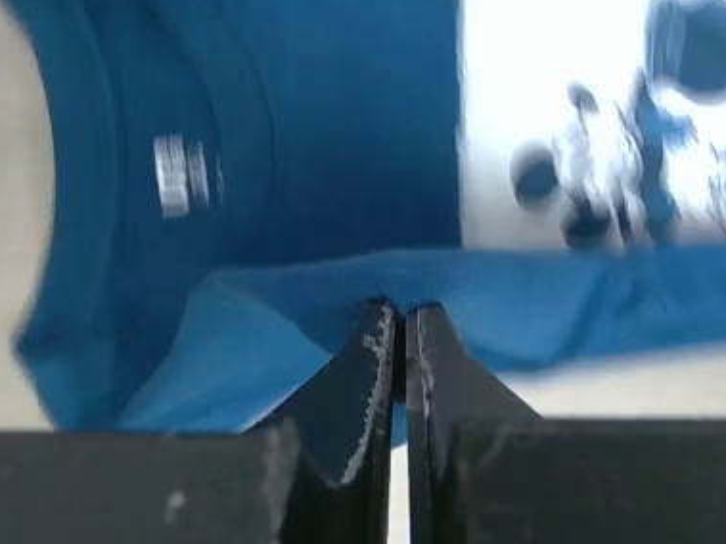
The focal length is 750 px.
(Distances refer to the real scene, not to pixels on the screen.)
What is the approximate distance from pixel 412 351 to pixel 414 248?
0.226 m

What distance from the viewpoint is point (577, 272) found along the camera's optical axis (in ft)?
1.122

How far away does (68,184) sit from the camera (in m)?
0.305

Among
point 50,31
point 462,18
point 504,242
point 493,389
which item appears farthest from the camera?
point 504,242

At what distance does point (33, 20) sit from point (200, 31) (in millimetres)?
62

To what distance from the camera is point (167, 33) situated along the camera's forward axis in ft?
0.983

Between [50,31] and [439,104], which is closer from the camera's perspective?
[50,31]

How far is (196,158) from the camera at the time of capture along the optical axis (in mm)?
311

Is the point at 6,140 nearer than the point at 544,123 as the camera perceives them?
Yes

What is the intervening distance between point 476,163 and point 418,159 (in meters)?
0.027

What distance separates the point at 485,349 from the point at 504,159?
8.5cm

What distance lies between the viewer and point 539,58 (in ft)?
1.069

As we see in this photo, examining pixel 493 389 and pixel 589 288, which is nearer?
pixel 493 389

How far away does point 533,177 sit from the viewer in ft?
1.105

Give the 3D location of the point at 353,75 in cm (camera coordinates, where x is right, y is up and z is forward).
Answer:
(-0.4, 8.3, 31.4)

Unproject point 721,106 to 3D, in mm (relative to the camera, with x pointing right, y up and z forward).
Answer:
(173, 80, 345)

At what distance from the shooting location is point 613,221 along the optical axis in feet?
1.141

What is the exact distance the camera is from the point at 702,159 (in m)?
0.348

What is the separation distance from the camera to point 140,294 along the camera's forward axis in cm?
31.7

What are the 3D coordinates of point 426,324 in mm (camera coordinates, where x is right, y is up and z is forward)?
(10, -8, 119)

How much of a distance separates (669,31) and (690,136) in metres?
0.051

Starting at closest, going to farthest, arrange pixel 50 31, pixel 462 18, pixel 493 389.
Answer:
pixel 493 389, pixel 50 31, pixel 462 18

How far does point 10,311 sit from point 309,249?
122mm
